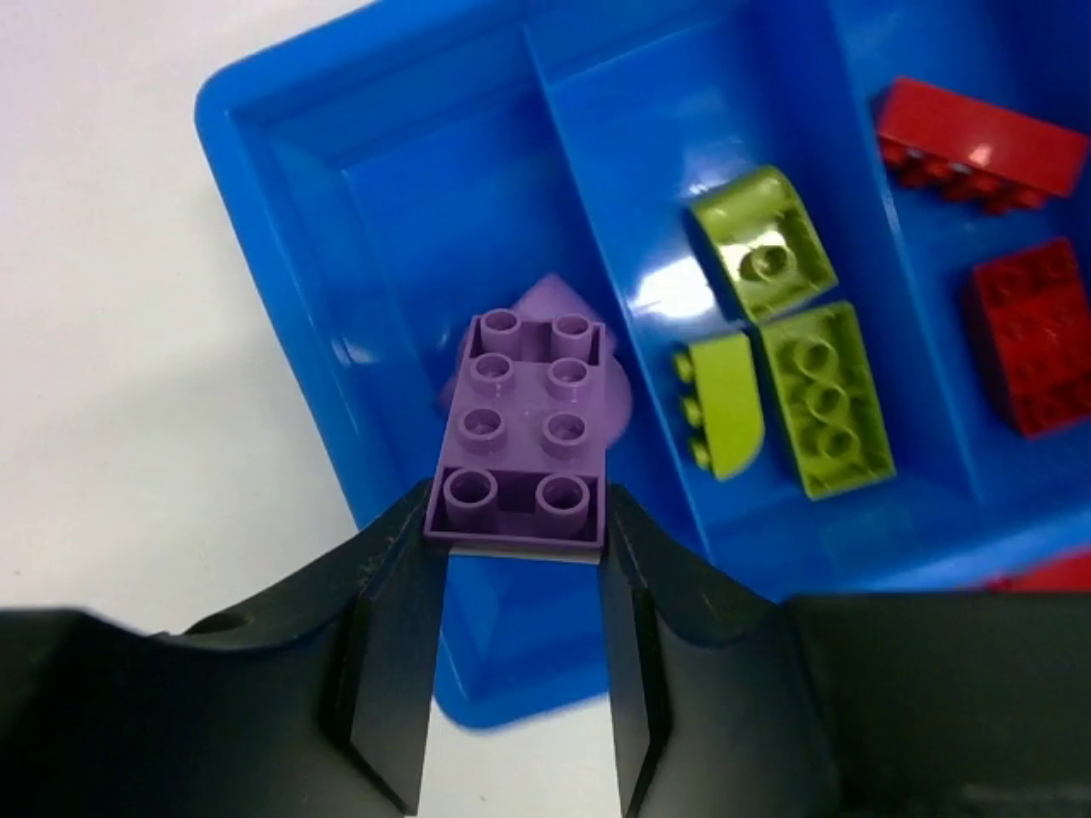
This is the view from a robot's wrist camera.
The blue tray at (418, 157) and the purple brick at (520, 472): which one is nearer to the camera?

The purple brick

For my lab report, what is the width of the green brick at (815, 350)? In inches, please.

1.2in

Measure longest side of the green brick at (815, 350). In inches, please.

2.5in

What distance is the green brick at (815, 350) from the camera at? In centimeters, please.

23.0cm

